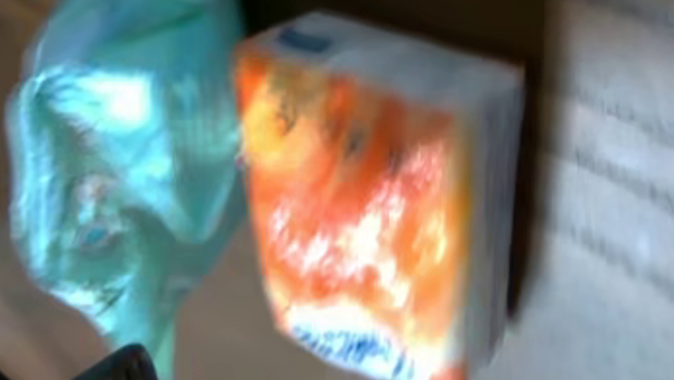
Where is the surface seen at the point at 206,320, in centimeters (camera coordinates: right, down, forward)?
(-5.0, 5.1, 25.8)

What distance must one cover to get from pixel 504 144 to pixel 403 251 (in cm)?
2.6

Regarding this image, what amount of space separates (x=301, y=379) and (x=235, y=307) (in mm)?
35

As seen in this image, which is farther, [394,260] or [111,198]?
[111,198]

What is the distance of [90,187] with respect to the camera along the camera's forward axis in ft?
0.476

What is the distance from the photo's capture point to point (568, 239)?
0.125 meters

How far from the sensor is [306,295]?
0.131 m

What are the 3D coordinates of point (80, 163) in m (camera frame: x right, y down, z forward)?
(-0.053, -0.006, 0.139)

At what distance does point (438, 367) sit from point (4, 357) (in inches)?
20.14

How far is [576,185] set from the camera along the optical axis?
4.63 inches

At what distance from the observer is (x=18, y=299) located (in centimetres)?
42.0

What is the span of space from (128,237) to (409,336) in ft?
0.251

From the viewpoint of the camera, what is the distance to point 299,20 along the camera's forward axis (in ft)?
0.421

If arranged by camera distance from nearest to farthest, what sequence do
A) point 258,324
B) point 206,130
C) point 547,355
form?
point 206,130
point 547,355
point 258,324

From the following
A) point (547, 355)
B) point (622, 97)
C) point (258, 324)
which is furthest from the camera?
point (258, 324)

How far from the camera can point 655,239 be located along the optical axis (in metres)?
0.112

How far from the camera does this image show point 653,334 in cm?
12.4

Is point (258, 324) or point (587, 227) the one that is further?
point (258, 324)

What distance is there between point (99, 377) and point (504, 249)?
7.6cm

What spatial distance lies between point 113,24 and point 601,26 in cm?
8.7

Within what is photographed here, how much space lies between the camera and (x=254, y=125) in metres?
0.119

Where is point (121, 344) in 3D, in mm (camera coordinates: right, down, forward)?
(-54, 39, 170)
